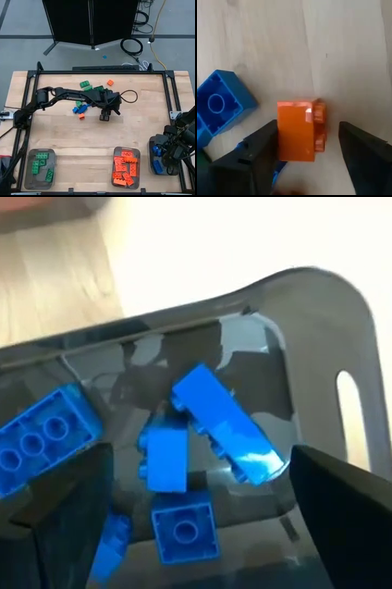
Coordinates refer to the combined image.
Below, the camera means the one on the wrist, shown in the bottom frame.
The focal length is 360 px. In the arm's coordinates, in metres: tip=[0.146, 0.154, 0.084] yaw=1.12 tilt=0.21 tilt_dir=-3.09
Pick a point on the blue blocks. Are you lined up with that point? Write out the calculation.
Blue blocks: at (30, 450)
Where the gripper would land: (210, 413)
Error right in the picture ~ -0.093 m
Error up in the picture ~ -0.024 m
Picture right, in the arm's axes = (cos(yaw), sin(yaw)) = (cos(1.12), sin(1.12)) = (0.436, 0.900)
Picture up, in the arm's axes = (-sin(yaw), cos(yaw)) = (-0.900, 0.436)
Move = error right * picture right + error up * picture up = -0.093 * (0.436, 0.900) + (-0.024) * (-0.900, 0.436) = (-0.019, -0.094) m
Target = tip + move = (0.146, 0.154) + (-0.019, -0.094) = (0.127, 0.060) m
Length of the move = sqrt((-0.019)**2 + (-0.094)**2) = 0.096 m
Lined up (within 0.02 m)? 0.096 >= 0.02, so no
